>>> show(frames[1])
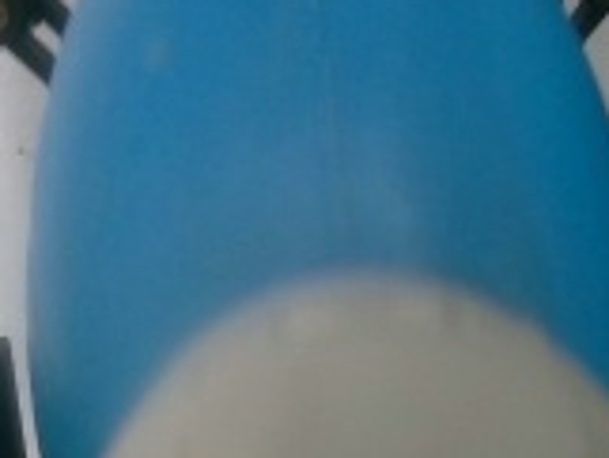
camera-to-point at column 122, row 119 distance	6 cm
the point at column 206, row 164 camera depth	5 cm
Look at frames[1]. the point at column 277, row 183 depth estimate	5 cm
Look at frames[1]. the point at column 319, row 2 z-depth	6 cm
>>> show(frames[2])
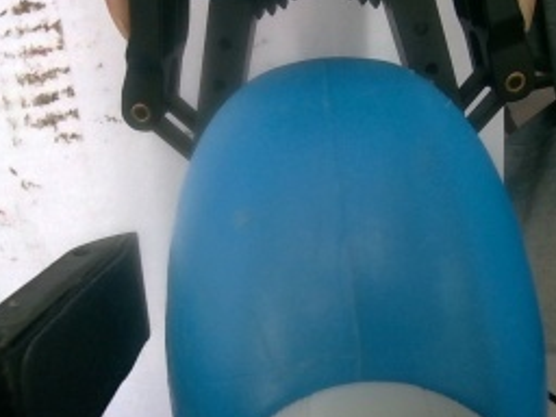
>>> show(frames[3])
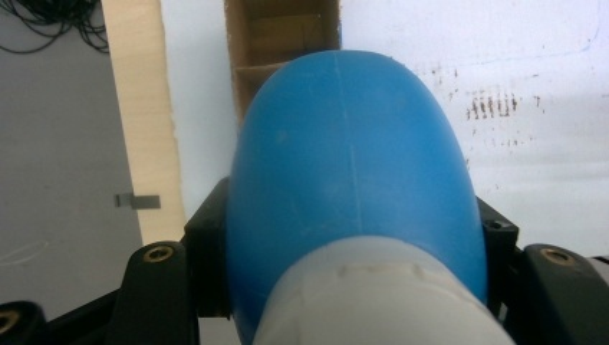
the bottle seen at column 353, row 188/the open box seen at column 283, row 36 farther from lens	the open box
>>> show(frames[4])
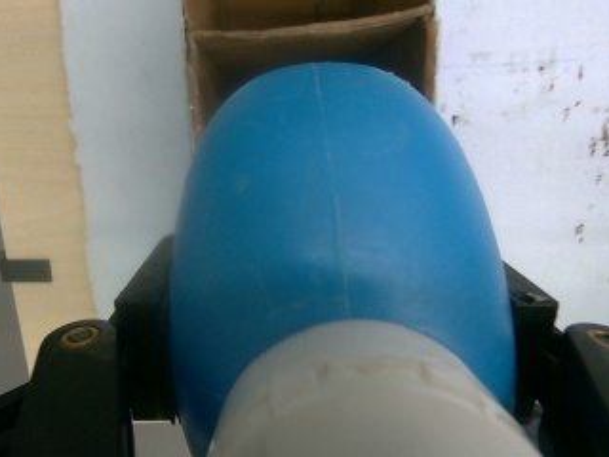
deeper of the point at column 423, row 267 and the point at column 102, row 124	the point at column 102, row 124
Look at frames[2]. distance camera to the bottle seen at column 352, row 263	7 cm
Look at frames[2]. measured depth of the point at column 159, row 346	28 cm
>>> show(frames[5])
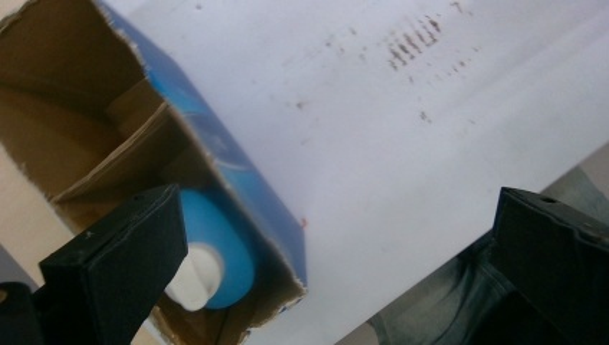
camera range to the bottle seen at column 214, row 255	18 cm
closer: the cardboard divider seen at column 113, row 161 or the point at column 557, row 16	the cardboard divider seen at column 113, row 161
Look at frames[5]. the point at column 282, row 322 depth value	38 cm
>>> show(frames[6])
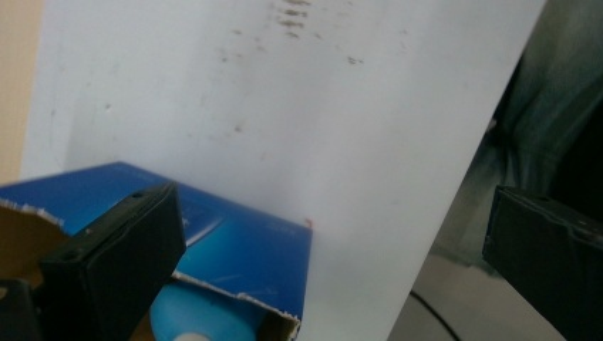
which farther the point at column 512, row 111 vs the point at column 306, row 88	the point at column 512, row 111
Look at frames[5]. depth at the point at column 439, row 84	36 cm
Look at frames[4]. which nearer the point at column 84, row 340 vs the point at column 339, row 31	the point at column 84, row 340
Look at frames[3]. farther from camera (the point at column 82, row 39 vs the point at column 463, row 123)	the point at column 82, row 39
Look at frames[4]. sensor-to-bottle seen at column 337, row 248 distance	7 cm
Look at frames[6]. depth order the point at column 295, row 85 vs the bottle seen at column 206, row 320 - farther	the point at column 295, row 85
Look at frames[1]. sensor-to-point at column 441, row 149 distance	5 cm
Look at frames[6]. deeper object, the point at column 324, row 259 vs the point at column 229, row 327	the point at column 324, row 259
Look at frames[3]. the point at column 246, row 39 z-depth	37 cm
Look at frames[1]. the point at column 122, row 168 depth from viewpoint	6 cm
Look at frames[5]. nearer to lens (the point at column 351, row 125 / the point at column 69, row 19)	the point at column 69, row 19
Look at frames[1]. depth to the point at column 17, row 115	25 cm
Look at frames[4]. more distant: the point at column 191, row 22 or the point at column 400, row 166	the point at column 191, row 22
